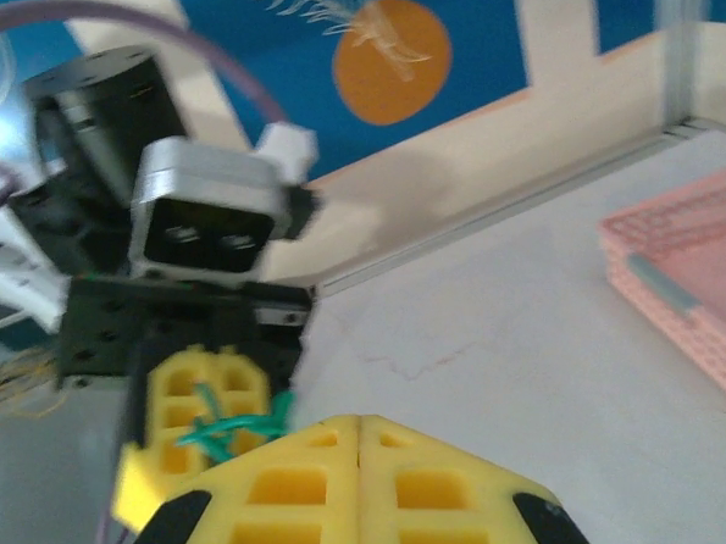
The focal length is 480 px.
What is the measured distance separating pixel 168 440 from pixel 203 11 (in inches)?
22.40

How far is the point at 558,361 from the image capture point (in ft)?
1.565

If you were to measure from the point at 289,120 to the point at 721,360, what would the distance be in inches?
21.53

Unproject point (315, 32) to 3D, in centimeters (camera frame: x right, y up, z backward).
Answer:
(-6.1, 30.6, -60.5)

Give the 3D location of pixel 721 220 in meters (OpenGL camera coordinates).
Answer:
(0.382, 0.055, -0.513)

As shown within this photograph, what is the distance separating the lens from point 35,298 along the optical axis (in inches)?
16.71

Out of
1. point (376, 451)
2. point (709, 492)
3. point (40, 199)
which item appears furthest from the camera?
point (709, 492)

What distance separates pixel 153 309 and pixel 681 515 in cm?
38.2

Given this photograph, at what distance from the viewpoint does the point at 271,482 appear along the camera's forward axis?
0.072 metres

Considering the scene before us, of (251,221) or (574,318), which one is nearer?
(251,221)

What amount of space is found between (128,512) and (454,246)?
0.582m

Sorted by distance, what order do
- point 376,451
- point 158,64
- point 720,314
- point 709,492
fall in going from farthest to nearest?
point 720,314 > point 709,492 > point 158,64 > point 376,451

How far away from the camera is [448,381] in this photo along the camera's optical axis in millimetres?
505

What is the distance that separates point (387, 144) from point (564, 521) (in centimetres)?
68.3

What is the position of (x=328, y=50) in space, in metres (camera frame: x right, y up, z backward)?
(-0.045, 0.289, -0.620)

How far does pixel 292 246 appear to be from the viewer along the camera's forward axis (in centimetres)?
75.8

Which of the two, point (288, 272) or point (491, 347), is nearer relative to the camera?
point (491, 347)

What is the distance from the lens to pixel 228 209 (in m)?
0.143

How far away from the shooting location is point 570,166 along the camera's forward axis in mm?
790

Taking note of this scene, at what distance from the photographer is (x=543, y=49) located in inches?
27.01

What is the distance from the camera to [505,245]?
647mm

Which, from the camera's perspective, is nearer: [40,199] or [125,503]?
[125,503]

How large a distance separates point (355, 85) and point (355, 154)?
3.79 inches
